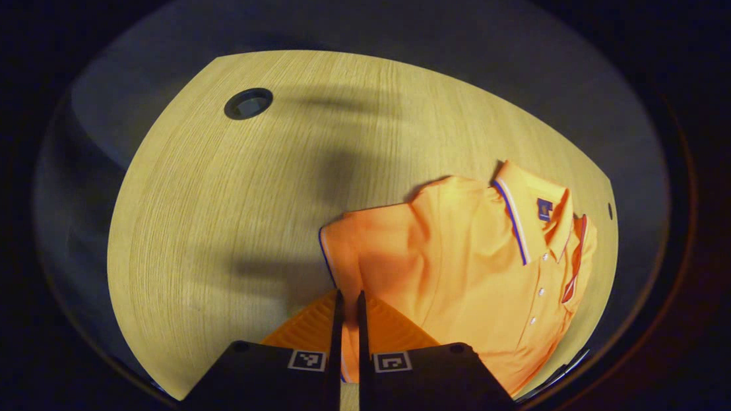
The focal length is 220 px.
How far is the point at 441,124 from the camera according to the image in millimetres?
204

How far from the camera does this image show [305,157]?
0.538 feet

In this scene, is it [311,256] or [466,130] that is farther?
[466,130]

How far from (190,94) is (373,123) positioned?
0.748 ft

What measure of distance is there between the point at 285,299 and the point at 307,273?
0.029 m

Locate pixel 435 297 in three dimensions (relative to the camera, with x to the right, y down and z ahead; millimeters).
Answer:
(59, 84, 151)

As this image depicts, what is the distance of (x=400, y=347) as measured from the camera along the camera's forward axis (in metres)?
0.075

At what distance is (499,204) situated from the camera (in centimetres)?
18.8

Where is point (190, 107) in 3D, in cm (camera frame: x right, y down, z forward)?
(-19.2, -12.8, 14.9)

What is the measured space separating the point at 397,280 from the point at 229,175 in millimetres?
164

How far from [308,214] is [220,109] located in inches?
6.28

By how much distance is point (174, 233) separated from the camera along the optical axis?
124 mm

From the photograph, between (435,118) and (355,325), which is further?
(435,118)

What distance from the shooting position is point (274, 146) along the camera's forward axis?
0.161m

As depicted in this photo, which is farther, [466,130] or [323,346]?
[466,130]

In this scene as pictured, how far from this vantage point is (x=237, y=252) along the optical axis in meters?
0.135

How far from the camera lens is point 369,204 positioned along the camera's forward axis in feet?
0.544
